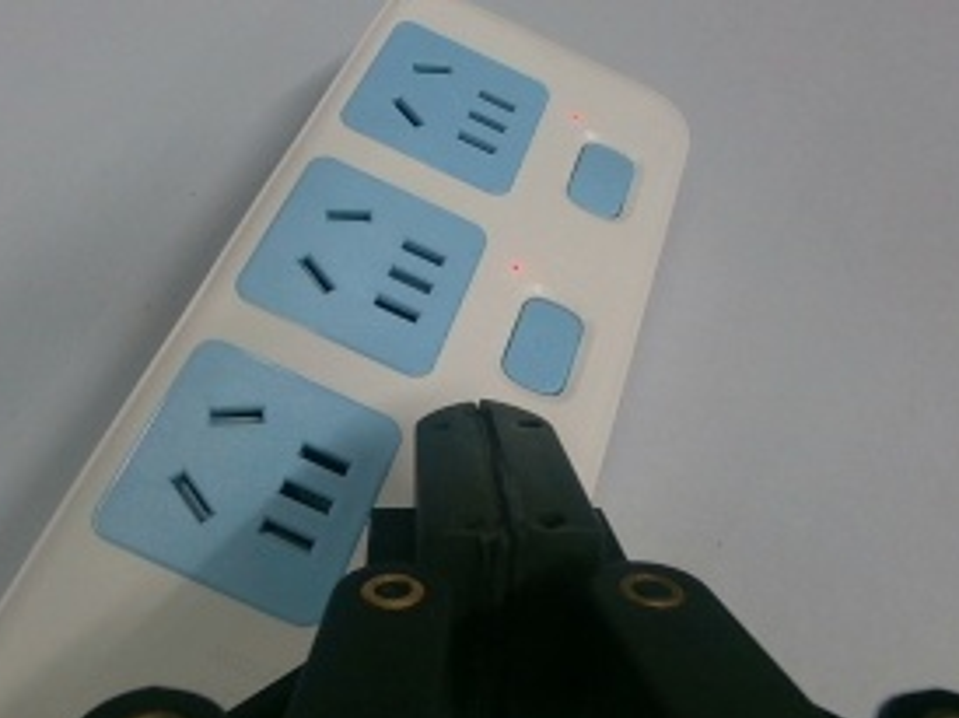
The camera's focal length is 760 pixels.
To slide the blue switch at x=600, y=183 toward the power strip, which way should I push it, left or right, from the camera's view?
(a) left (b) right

(a)

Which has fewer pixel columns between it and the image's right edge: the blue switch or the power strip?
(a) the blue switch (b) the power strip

(a)

